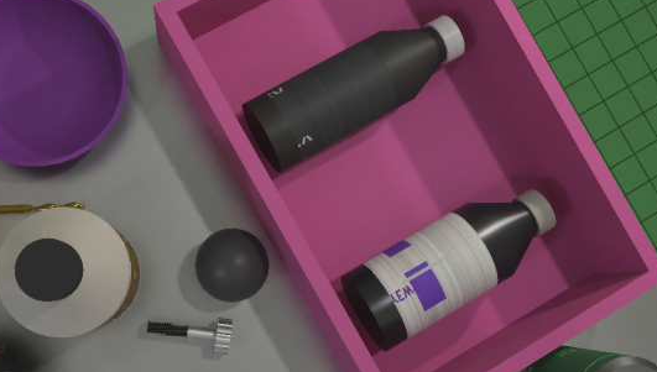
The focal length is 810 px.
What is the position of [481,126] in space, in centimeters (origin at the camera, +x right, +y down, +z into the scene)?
(10.9, -4.2, 58.3)

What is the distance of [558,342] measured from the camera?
0.497 metres

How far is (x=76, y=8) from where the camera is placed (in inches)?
20.52

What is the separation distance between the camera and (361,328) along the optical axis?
1.805ft

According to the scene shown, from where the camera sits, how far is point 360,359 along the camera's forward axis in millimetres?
475

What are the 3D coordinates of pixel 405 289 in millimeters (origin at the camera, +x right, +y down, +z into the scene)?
(47, 65, 501)

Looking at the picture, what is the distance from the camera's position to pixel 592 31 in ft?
4.983

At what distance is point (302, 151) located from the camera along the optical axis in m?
0.518

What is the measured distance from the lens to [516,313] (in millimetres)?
570

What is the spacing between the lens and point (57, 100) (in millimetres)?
534

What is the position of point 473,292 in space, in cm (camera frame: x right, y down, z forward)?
(9.2, 6.8, 51.8)

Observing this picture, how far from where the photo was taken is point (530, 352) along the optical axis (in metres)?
0.493
